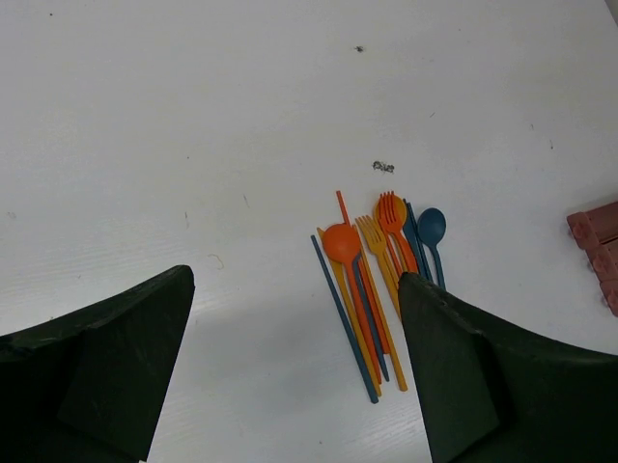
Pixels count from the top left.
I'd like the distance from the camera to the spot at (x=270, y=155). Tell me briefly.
I'd estimate 0.428 meters.
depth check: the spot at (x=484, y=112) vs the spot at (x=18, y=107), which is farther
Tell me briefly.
That's the spot at (x=484, y=112).
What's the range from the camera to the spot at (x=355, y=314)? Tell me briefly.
0.406 meters.
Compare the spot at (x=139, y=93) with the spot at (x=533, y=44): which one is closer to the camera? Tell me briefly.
Closer: the spot at (x=139, y=93)
